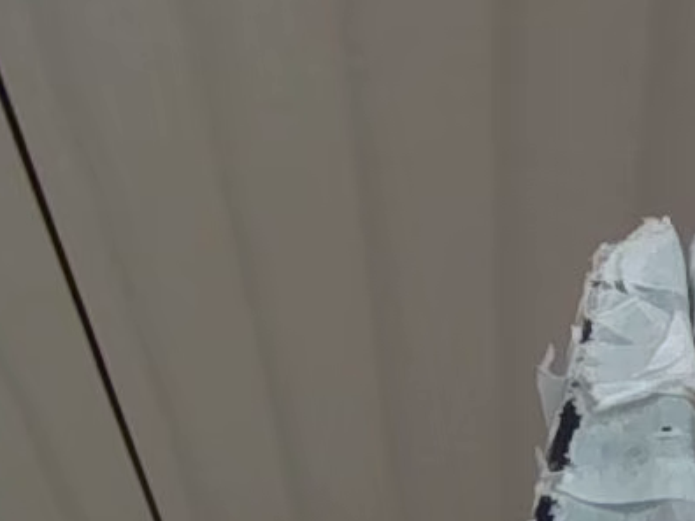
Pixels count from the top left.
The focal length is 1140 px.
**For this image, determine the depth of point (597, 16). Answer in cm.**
32.1

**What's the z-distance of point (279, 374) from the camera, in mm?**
443

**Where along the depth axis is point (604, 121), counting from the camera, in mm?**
342

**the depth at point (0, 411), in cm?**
48.9

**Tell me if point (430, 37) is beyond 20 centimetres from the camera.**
Yes

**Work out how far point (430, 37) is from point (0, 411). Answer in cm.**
25.3

